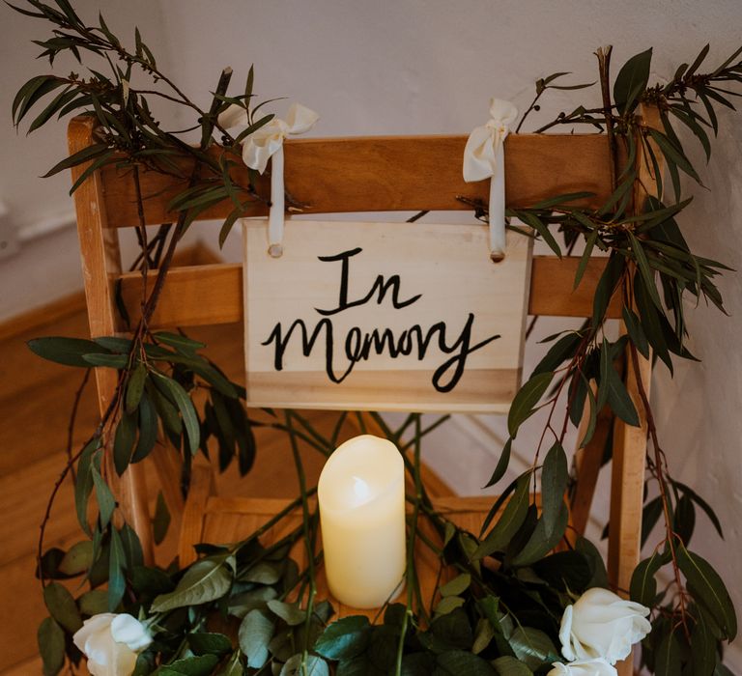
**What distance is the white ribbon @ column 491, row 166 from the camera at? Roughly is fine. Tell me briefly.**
The white ribbon @ column 491, row 166 sits 982 millimeters from the camera.

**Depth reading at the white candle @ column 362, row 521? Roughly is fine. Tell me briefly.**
Measured from the camera, the white candle @ column 362, row 521 is 1031 millimeters away.

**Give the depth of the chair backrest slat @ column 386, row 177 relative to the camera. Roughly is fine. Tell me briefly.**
The chair backrest slat @ column 386, row 177 appears at a camera distance of 1017 millimeters.

